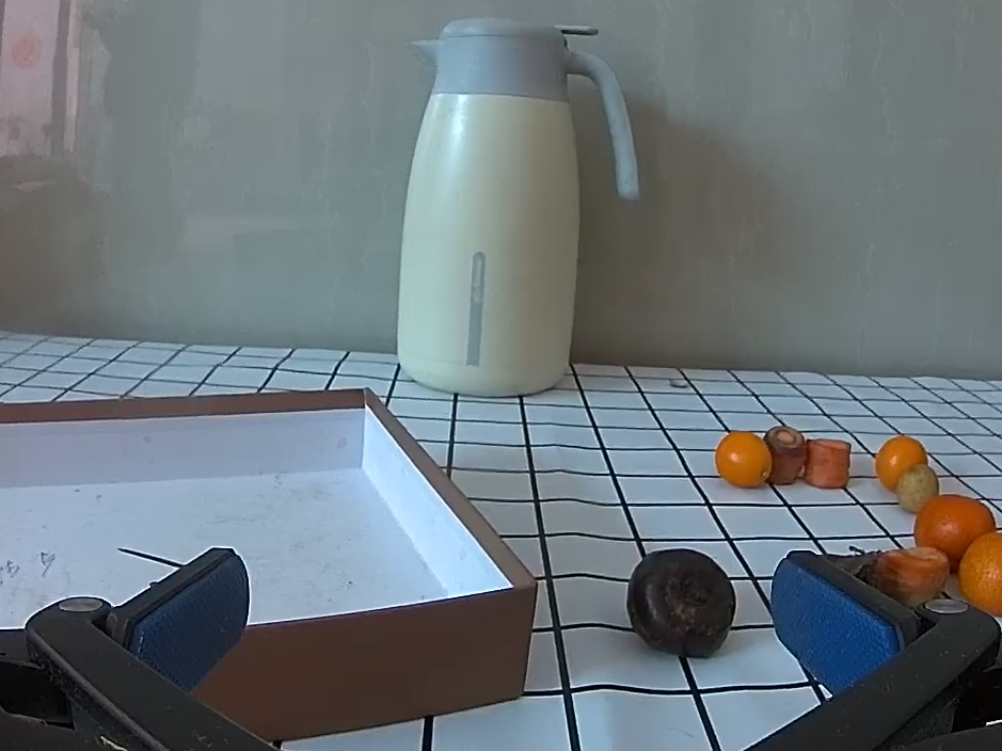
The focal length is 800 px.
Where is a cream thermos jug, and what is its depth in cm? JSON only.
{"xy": [492, 193], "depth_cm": 54.9}
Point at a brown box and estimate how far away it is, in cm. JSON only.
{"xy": [53, 486], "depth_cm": 36.9}
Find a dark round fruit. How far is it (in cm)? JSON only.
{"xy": [682, 603], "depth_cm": 28.6}
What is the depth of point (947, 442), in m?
0.543
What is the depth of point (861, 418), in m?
0.592
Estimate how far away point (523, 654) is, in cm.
25.8
